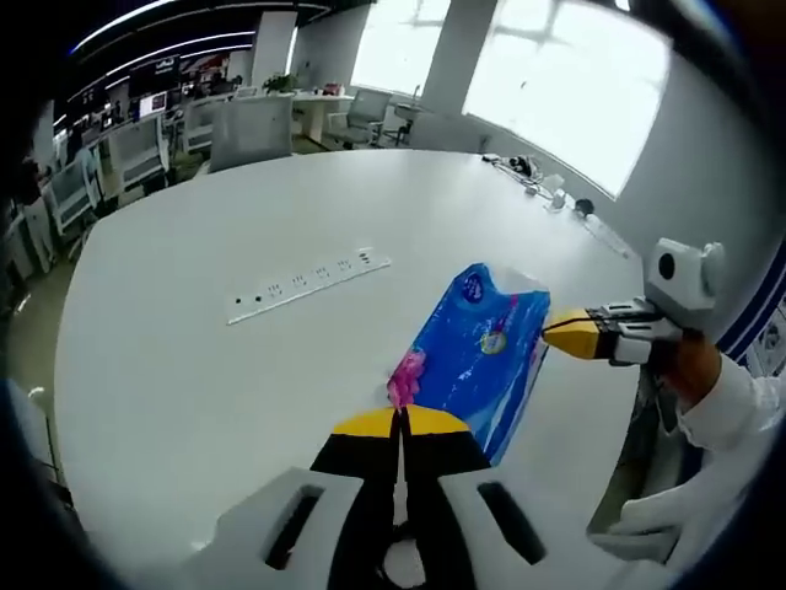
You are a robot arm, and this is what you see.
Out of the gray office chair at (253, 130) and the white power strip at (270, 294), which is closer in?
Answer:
the white power strip
